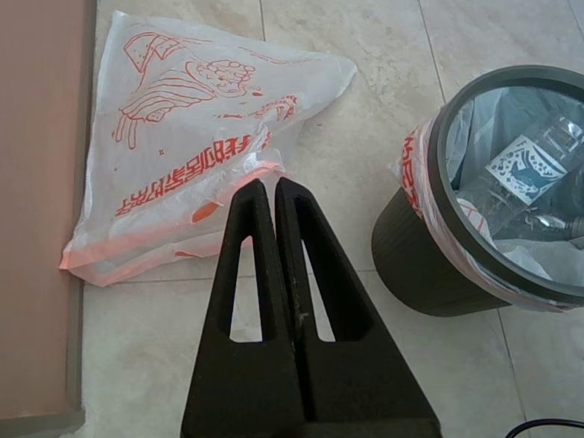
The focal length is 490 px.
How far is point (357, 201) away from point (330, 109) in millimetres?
174

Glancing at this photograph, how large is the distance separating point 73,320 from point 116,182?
0.18 meters

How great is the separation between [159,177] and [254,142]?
135 millimetres

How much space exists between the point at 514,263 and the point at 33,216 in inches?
17.90

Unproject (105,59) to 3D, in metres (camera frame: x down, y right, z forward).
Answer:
(-0.249, -0.290, 0.729)

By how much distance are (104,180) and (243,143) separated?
0.23m

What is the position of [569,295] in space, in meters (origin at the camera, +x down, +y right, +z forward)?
(0.067, 0.242, 0.465)

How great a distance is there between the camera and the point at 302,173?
0.80 m

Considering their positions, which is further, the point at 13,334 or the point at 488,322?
the point at 488,322

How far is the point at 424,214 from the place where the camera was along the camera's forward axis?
49.7 cm

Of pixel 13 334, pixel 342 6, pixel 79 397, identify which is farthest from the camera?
pixel 342 6

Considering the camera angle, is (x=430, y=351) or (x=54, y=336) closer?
(x=54, y=336)

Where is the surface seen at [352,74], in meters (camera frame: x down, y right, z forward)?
(-0.253, 0.103, 0.871)

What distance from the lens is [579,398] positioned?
2.458ft

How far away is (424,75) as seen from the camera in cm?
92.1

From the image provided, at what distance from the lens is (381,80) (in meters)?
0.90

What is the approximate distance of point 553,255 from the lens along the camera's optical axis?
0.52 metres

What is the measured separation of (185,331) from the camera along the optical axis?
653 millimetres

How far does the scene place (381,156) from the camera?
2.746ft

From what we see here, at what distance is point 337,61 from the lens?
0.84 metres

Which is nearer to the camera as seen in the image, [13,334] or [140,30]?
[13,334]

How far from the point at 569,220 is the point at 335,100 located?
409 mm

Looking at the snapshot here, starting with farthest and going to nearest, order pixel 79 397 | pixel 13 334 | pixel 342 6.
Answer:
pixel 342 6 → pixel 79 397 → pixel 13 334
